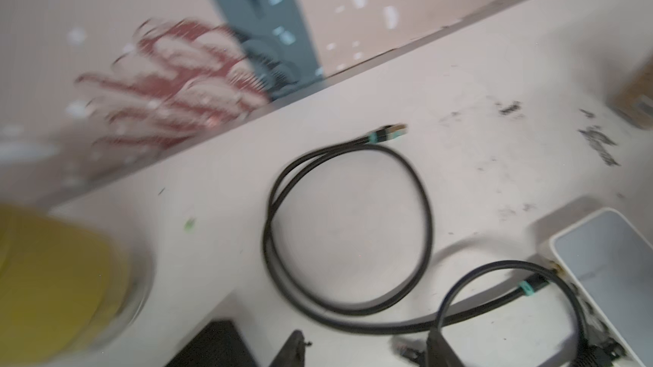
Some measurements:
[INFO] L/R of the black plug at pixel (591, 361) w.r.t. gripper: right
[INFO] jaw tip to the teal-banded plug at pixel (530, 286) distance: 18.2 cm
[INFO] measured depth of the black plug at pixel (591, 361): 18.6 cm
